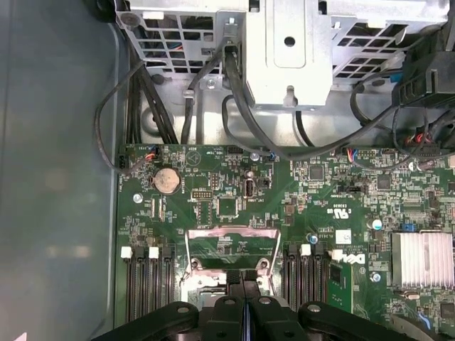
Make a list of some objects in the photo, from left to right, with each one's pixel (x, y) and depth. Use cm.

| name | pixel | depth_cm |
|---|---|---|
| black cable | [101, 147] | 18.9 |
| black memory slot | [129, 265] | 21.9 |
| black memory slot | [144, 272] | 22.1 |
| black memory slot | [156, 288] | 22.1 |
| black memory slot | [169, 263] | 22.0 |
| black cable | [217, 58] | 20.5 |
| black cable | [232, 72] | 16.5 |
| black cable | [298, 118] | 24.0 |
| black memory slot | [305, 292] | 22.4 |
| black memory slot | [317, 272] | 22.5 |
| black cable | [357, 112] | 22.6 |
| green motherboard | [374, 246] | 23.2 |
| silver heatsink | [424, 259] | 22.4 |

